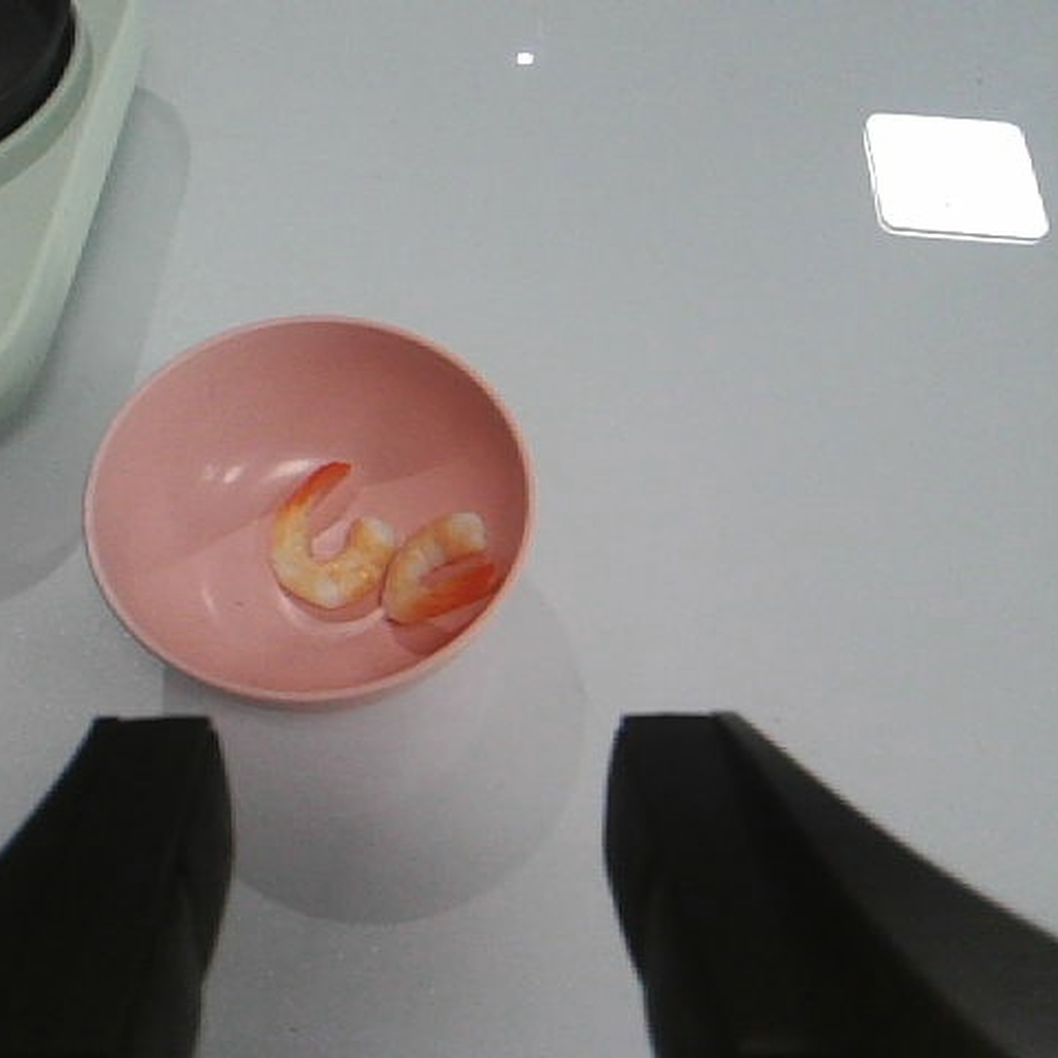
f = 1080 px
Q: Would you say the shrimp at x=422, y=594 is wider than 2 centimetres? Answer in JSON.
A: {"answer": true}
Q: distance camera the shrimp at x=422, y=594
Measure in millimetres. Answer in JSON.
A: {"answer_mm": 355}
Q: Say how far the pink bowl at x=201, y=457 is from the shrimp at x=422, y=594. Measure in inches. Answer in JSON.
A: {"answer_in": 3.4}
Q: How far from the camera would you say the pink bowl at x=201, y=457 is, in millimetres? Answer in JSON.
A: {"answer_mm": 366}
